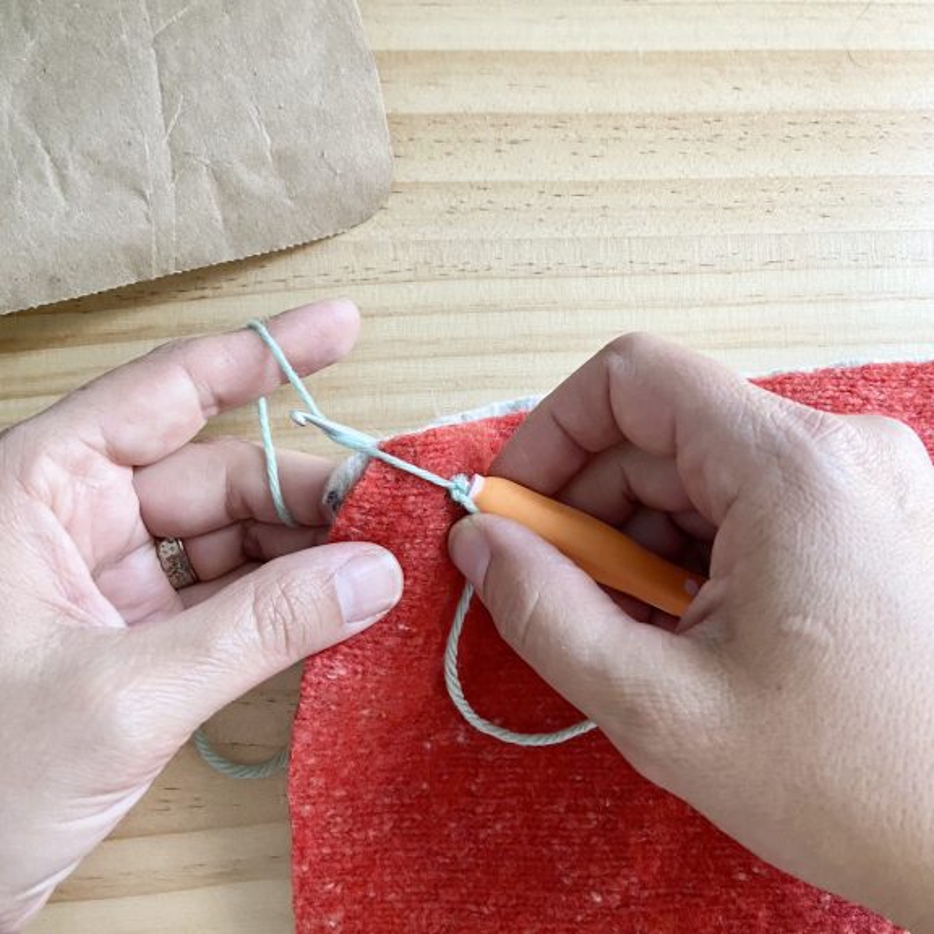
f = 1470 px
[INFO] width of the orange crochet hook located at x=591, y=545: 11 mm
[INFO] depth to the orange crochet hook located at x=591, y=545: 336 mm
